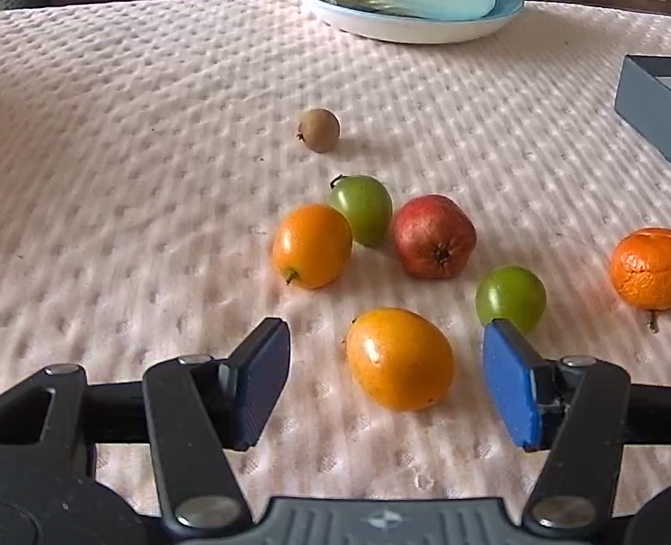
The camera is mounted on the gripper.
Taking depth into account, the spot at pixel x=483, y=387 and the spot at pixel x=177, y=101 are 26.6 cm apart.
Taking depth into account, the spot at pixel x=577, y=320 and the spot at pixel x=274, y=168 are 17.0 cm apart.
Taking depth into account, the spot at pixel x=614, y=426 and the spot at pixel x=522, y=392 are 3.2 cm apart.
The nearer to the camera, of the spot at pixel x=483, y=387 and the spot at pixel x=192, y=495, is the spot at pixel x=192, y=495.
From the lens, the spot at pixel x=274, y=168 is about 31.1 cm away.
